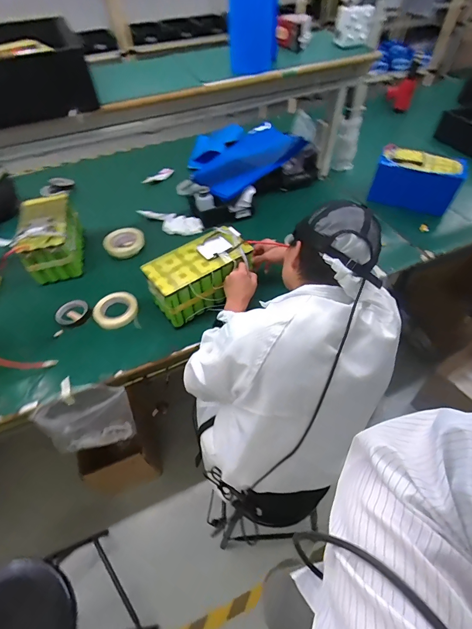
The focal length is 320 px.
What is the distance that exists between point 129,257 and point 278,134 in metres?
0.696

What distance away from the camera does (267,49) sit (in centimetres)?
81.2

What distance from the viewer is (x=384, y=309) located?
0.649 m

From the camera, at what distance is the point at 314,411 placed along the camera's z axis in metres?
0.589

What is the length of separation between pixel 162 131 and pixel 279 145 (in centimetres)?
44.8

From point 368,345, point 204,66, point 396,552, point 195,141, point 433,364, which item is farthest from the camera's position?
point 433,364

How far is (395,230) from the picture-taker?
1.029 m

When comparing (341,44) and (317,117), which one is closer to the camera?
(341,44)

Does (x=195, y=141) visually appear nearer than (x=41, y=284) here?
No

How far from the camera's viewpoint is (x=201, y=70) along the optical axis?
100.4cm

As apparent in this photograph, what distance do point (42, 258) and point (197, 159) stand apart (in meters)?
0.715

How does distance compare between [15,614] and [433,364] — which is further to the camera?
[433,364]

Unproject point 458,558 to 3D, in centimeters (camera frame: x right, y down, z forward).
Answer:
(13.0, 14.3, 18.8)

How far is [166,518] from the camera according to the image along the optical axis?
45.51 inches

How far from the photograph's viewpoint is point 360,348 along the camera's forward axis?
0.599m

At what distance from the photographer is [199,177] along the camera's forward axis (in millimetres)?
1336

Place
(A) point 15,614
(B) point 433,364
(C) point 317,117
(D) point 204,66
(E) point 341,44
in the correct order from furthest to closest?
(B) point 433,364 > (C) point 317,117 > (D) point 204,66 > (E) point 341,44 > (A) point 15,614

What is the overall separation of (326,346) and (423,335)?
1.084m

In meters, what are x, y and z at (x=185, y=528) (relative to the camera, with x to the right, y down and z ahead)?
(-0.181, 0.764, 1.149)

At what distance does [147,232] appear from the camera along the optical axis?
1130 millimetres

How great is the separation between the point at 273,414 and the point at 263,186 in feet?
2.735

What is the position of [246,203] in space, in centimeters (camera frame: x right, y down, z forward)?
(3.7, -38.8, 112.3)

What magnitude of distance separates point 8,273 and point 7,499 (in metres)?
0.914
